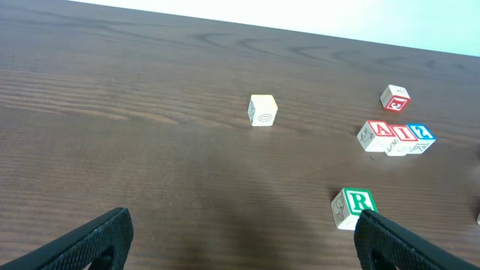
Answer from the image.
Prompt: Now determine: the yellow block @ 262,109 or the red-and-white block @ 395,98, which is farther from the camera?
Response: It's the red-and-white block.

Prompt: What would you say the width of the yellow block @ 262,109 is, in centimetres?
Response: About 4.0cm across.

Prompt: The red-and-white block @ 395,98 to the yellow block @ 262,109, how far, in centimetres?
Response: It comes to 23.4cm.

